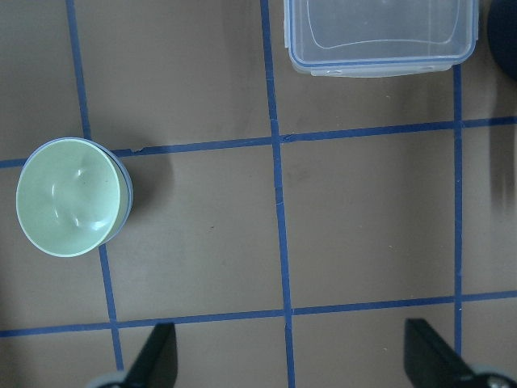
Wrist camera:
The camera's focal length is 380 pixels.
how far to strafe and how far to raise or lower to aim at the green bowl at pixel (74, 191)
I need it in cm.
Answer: left by 26 cm and up by 3 cm
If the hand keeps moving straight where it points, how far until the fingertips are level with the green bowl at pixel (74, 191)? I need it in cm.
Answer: 33 cm
